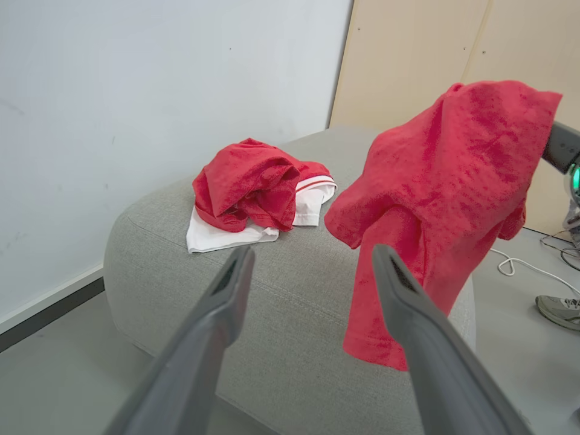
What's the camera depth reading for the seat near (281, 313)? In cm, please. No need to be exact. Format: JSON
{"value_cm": 35}
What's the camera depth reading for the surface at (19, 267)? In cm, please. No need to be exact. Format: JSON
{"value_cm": 55}
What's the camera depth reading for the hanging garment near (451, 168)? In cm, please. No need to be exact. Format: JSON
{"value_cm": 19}
